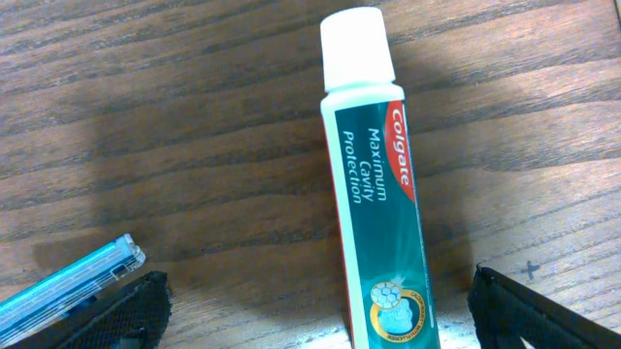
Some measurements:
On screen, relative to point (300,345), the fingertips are higher.
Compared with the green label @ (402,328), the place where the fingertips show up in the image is higher.
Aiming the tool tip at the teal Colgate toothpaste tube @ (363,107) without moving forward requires 1cm right and 5cm up.
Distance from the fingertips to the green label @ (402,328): 3cm.
